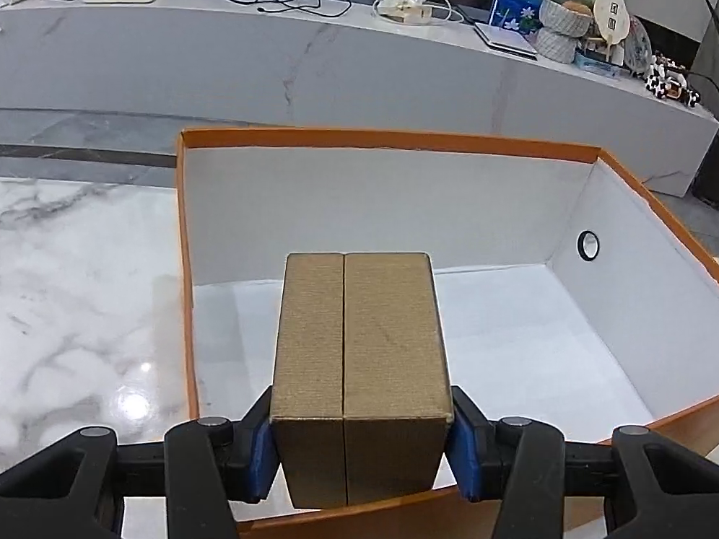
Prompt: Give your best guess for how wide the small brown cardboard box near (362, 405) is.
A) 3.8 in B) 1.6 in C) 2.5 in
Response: B) 1.6 in

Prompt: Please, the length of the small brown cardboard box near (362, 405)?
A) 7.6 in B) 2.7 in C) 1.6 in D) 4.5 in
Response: B) 2.7 in

